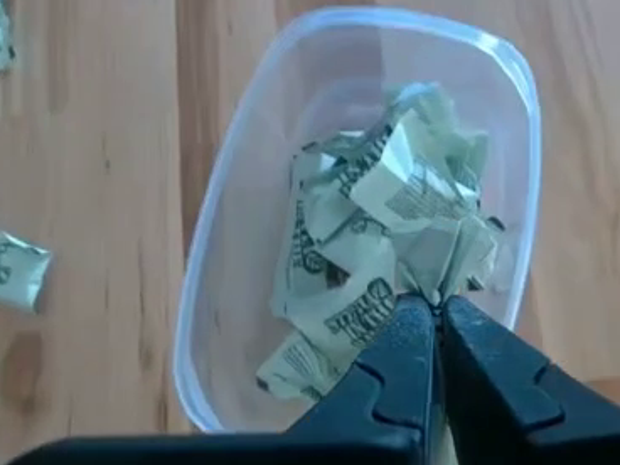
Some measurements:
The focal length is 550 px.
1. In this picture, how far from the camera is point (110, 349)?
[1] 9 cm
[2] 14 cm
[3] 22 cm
[3] 22 cm
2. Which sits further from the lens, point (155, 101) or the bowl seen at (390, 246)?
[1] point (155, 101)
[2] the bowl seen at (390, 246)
[1] point (155, 101)
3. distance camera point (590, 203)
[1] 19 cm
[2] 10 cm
[1] 19 cm
